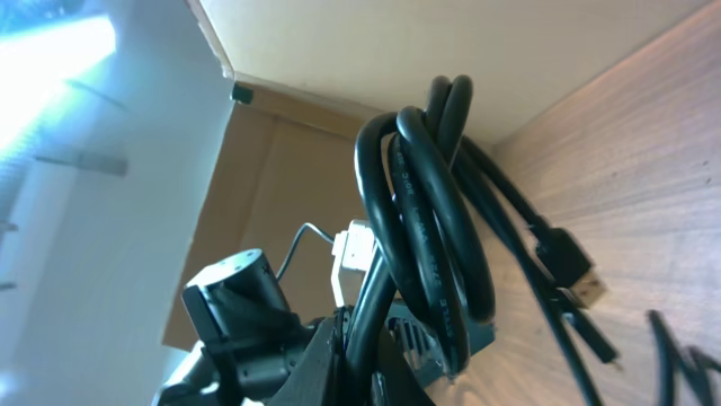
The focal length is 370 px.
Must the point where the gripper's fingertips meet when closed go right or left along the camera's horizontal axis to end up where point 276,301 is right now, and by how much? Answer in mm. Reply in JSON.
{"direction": "left", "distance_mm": 64}

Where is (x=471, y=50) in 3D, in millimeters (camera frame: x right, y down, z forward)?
(197, -262, 625)

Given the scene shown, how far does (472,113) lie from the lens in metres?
0.846

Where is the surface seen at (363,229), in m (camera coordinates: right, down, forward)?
(0.005, 0.022, 0.296)

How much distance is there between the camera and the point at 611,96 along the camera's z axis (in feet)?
1.810

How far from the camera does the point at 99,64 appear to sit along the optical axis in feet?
7.829

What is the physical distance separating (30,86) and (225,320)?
6.417 ft

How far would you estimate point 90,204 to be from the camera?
92.12 inches

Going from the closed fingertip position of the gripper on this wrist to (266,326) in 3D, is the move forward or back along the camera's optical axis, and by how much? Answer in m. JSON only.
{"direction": "forward", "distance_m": 0.188}

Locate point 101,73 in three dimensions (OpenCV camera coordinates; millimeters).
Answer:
(-1680, -847, 2383)

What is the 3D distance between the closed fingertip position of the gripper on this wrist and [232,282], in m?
0.201

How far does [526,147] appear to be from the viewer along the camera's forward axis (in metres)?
0.805

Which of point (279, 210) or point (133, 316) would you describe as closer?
point (279, 210)

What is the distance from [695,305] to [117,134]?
282.2cm

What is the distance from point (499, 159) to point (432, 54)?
39.8cm

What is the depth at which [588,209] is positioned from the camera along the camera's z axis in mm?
530

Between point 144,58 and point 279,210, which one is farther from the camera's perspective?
point 144,58

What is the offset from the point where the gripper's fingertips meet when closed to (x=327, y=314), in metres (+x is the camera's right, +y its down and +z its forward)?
(-0.079, 0.265, 0.885)

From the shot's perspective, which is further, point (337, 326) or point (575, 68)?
point (575, 68)

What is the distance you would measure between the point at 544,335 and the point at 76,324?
275.9cm

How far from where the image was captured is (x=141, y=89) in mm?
2389

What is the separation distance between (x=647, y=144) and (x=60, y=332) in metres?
3.021

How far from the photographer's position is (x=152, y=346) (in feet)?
7.556

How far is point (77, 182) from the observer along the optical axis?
7.682 ft

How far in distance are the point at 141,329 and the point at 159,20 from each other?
202.1 centimetres

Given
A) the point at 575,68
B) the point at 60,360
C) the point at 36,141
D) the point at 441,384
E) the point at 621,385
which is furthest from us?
the point at 60,360

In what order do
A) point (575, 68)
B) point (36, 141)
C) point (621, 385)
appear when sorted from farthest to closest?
1. point (36, 141)
2. point (575, 68)
3. point (621, 385)
